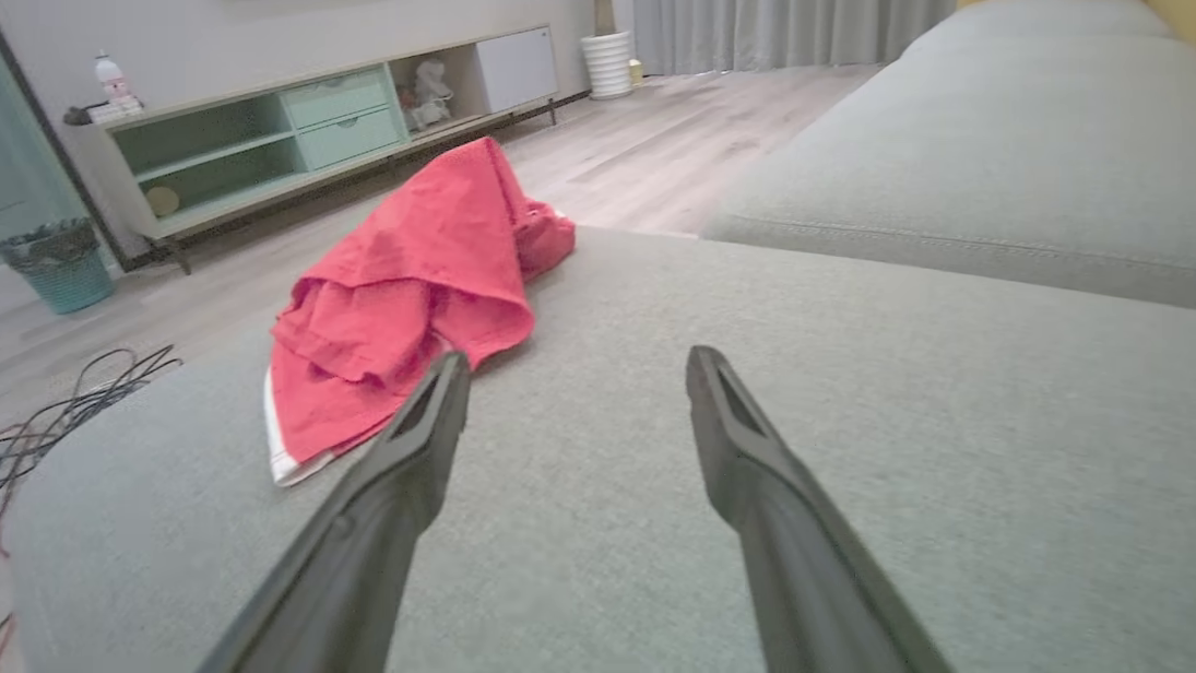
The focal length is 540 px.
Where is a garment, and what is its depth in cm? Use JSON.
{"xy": [406, 292], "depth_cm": 34.5}
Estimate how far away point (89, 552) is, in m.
0.271
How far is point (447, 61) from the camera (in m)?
2.571
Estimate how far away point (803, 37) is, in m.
3.269
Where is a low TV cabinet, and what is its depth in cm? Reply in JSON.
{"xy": [330, 127], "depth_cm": 202.7}
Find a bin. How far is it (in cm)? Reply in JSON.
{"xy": [58, 262], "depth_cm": 160.8}
